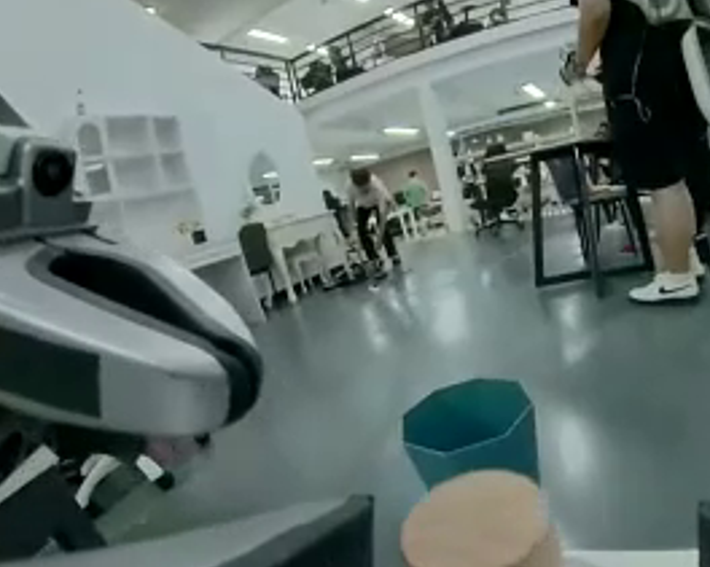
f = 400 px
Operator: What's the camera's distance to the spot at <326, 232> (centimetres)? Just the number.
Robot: 487.4
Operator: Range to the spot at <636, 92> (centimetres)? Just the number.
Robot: 116.2
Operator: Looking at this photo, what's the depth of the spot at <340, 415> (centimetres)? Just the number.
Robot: 160.8
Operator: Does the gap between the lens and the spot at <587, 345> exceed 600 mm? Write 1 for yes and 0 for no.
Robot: 1
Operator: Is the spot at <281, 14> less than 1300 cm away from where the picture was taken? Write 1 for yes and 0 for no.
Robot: 1
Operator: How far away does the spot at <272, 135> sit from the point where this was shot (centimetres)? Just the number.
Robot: 488.7
